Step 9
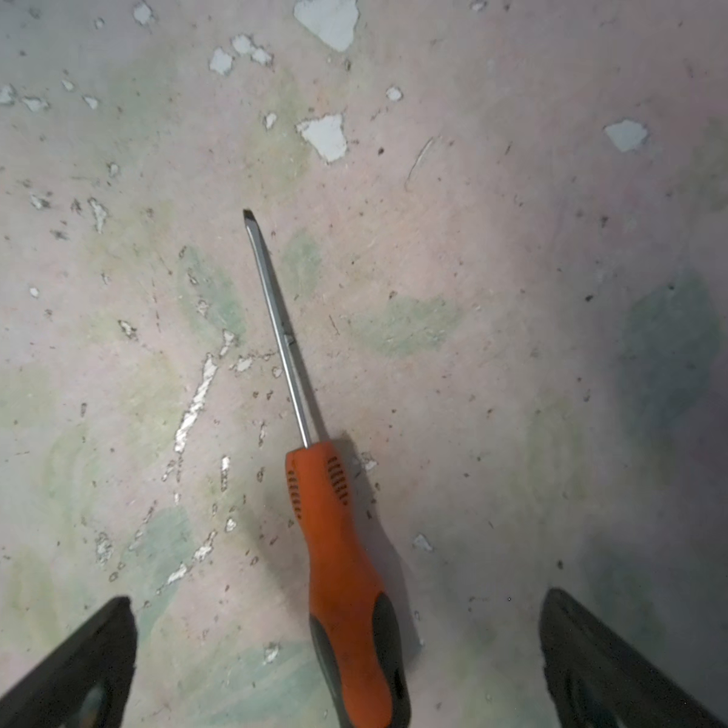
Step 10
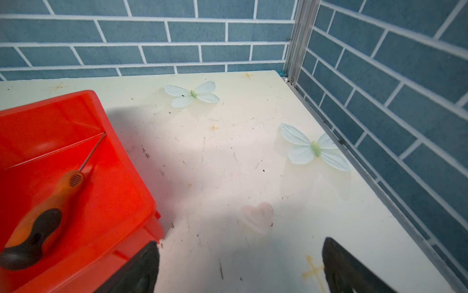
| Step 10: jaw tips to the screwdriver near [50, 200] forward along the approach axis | 0.053 meters. |
